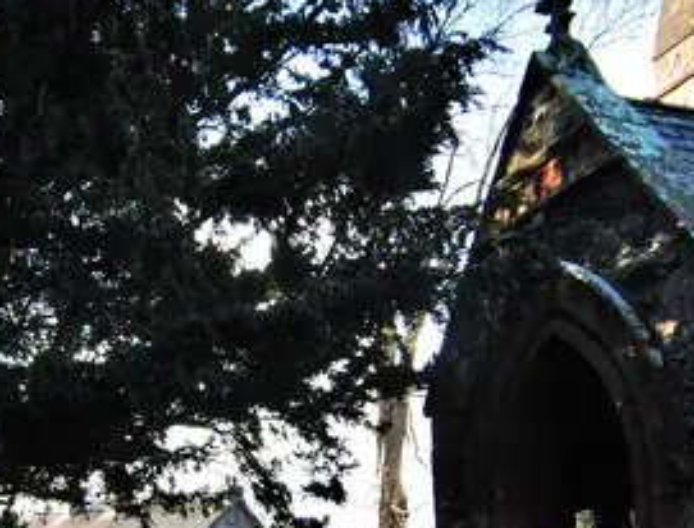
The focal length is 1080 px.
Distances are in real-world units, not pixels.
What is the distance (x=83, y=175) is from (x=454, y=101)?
2066 millimetres

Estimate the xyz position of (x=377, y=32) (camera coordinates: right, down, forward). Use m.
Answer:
(0.15, -1.16, 5.52)

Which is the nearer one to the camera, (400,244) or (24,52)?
(24,52)

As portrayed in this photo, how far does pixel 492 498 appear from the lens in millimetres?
8542

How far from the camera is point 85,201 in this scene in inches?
174

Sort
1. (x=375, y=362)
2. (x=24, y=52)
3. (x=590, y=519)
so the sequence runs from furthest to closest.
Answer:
(x=590, y=519) → (x=375, y=362) → (x=24, y=52)

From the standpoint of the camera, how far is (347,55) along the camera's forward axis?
565 cm

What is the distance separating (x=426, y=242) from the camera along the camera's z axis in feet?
16.5

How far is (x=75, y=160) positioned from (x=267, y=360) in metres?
1.32

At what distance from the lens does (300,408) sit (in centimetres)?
545

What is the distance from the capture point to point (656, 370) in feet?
21.9

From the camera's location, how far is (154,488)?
5592 mm

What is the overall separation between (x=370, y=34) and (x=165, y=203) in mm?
1651

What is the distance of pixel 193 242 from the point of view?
4845mm

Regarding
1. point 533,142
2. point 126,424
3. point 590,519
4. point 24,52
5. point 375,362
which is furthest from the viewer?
point 590,519

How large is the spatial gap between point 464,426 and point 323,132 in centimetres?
449

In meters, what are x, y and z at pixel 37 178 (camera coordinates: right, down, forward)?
(-1.16, -0.32, 3.99)

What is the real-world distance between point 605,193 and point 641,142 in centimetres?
45

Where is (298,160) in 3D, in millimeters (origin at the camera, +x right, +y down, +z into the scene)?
(-234, -485, 5130)

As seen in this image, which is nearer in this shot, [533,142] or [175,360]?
[175,360]

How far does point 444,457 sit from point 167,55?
574 cm

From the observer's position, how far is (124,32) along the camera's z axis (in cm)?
397

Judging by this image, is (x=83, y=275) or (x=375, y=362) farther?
(x=375, y=362)
